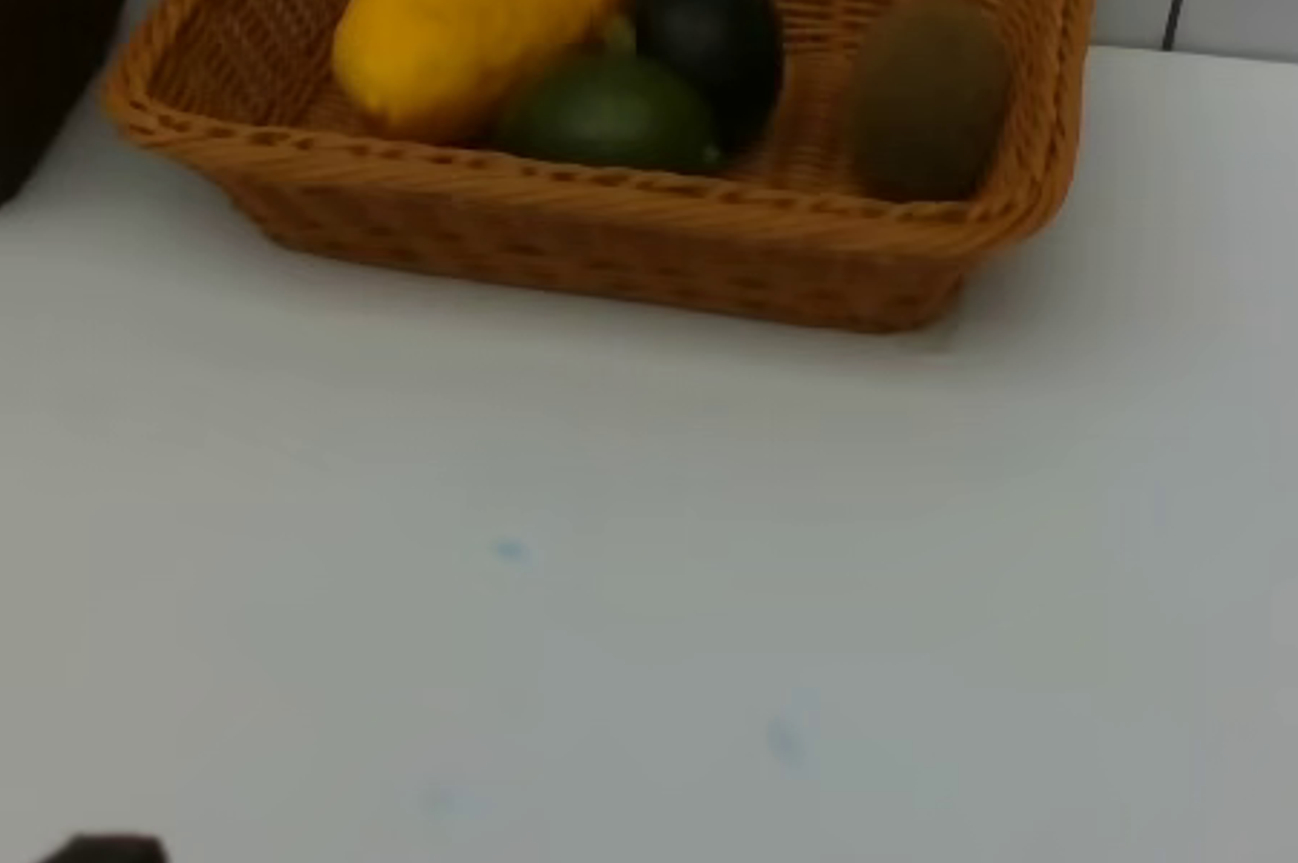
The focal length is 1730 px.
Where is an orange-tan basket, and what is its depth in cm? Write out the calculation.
Pixel: (640, 245)
Edge pixels: (136, 28), (1081, 127)
Size in the image = sqrt((1081 - 136)**2 + (127 - 28)**2) = 950 px
Real size ~ 29.9 cm
Distance = focal length * real size / size in the image = 1730 * 29.9 / 950 = 54.4 cm
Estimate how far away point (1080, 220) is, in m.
0.595
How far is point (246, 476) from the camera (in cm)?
51.0
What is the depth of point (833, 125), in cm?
62.4
